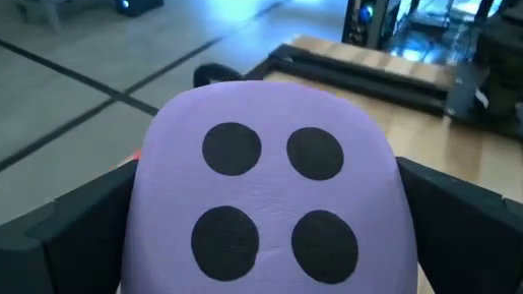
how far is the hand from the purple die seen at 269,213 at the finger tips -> 1 inch
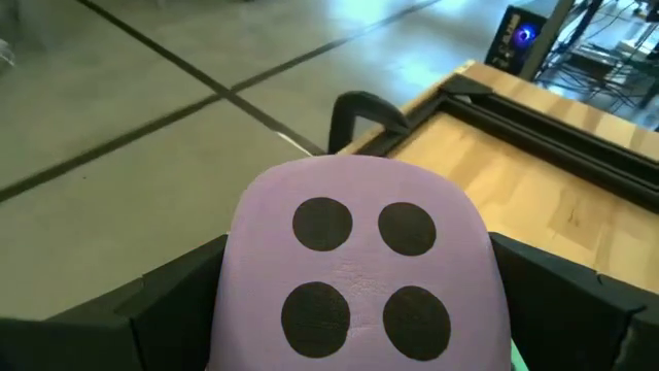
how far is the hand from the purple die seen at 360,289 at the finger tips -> 1 inch
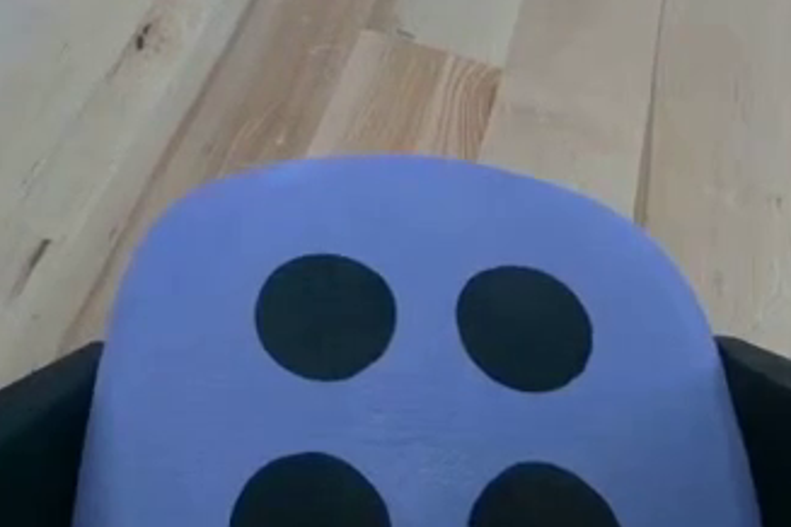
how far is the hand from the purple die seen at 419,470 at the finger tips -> 1 inch
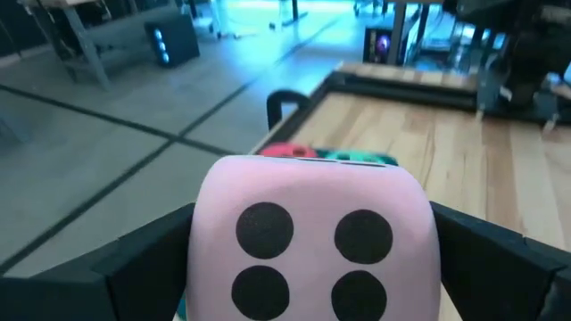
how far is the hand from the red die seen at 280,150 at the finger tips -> 11 inches
